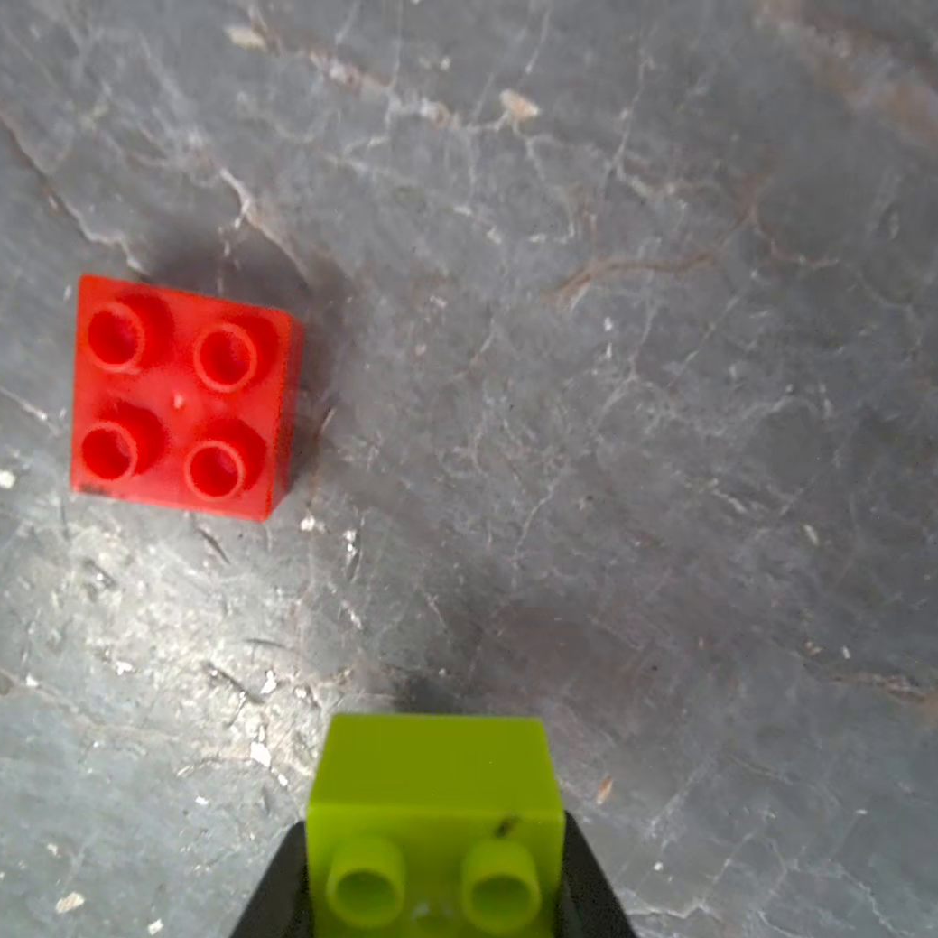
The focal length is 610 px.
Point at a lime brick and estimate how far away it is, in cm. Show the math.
Location: (435, 814)
Endpoints: (309, 870), (559, 877)
Span in pixels = √((559 - 309)² + (877 - 870)²) = 250 px
True span ≈ 3.2 cm
Distance = focal length · true span / span in pixels = 610 · 3.2 / 250 = 7.8 cm
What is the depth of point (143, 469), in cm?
9.4
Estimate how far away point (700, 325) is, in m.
0.116
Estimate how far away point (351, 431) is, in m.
0.116
